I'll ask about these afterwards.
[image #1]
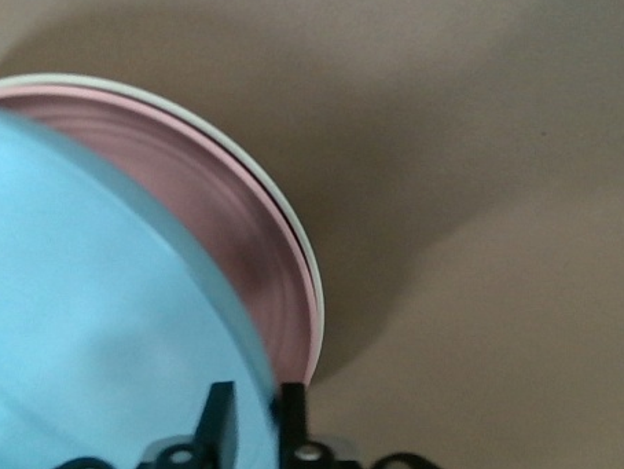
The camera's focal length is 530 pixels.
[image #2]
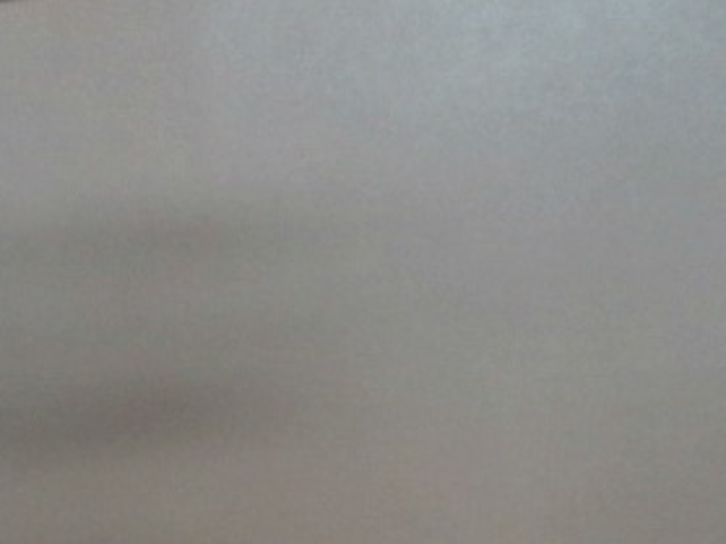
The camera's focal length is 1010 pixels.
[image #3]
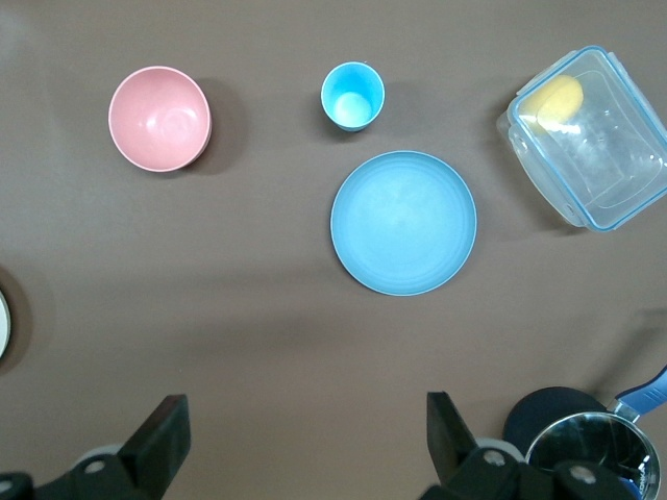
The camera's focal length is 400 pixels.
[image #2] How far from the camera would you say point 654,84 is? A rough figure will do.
Around 56cm.
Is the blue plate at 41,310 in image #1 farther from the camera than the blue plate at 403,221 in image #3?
No.
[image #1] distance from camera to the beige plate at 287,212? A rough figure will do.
Around 18cm.
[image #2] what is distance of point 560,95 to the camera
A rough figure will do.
Around 56cm.
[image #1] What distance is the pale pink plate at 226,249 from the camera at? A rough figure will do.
Around 19cm.
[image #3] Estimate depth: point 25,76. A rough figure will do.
Around 57cm.
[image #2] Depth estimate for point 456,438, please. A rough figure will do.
Around 60cm.
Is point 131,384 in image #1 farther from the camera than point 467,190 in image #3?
No.
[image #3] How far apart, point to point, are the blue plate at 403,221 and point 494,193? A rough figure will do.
Around 13cm.
